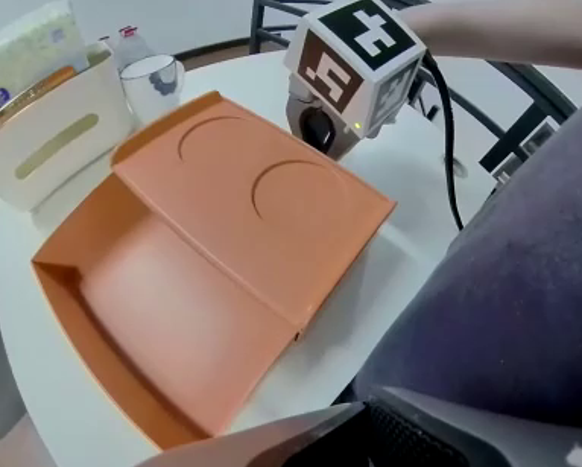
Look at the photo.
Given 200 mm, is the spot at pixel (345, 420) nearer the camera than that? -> yes
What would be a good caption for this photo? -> An open orange box sits on a white table beside a gripper with black-and-white markers.
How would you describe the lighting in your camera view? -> The scene is brightly and fairly evenly lit, with soft shadows on the table.
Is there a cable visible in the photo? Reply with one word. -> Yes
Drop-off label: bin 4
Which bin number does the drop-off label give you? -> The label gives bin 4.
